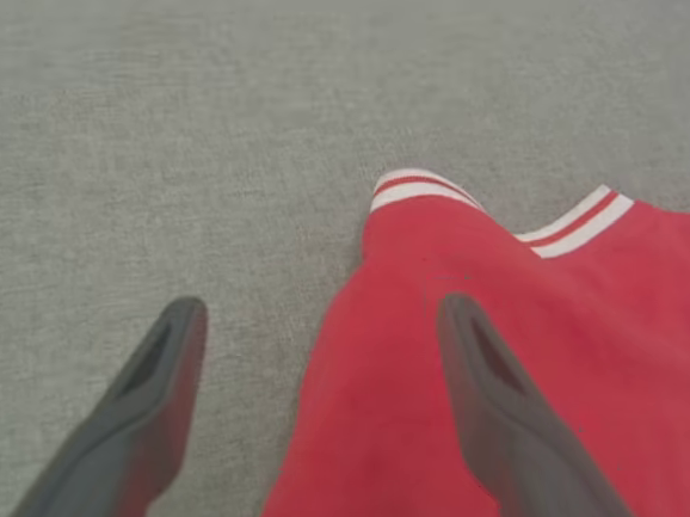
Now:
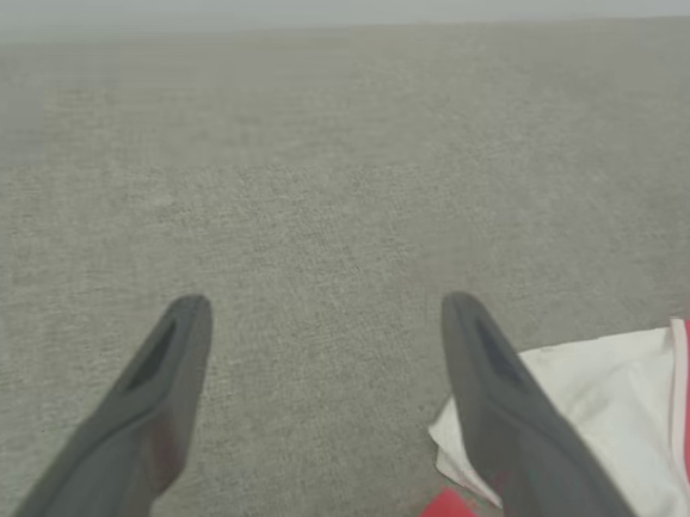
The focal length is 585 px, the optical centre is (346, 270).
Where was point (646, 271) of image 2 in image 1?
out of view
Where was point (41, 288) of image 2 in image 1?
[192, 189]
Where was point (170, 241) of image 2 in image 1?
[314, 148]
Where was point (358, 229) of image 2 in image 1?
[501, 146]
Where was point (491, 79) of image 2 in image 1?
out of view
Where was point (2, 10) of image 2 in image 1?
out of view
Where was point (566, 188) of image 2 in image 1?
out of view
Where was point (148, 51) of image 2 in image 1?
out of view
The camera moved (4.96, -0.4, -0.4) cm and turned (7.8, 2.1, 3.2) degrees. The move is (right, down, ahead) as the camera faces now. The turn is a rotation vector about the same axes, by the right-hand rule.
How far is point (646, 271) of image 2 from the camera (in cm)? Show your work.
Match in image 1: out of view, so can't triangulate
Estimated depth ≈ 27.6 cm
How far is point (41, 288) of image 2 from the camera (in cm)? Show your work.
Match in image 1: (192, 189)
Lens distortion: small
Corrected for the turn = (192, 189) rotated by (-7.8, -2.1, -3.2) degrees = (168, 278)
Shift in x = 168 - 41 = 127 px
Pixels from centre = 168 - 346 = -178 px
Depth = (focal length × move right - pixels from centre × move ahead) / shift = (585 × 4.96 - (-178) × (-0.4)) / 127 = (2901.6 - 71.2) / 127 = 2830.4 / 127 = 22.3 cm
